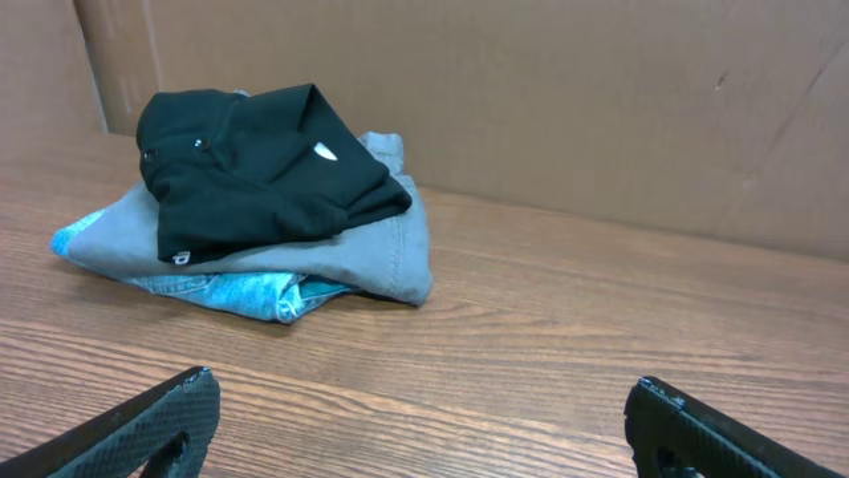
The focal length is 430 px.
To group a napkin with the black garment at pixel <248, 191>, which side of the photo, right or left, should it be placed on? left
Would you need to subtract from the black garment at pixel <248, 191>'s x-coordinate to reach the centre's x? no
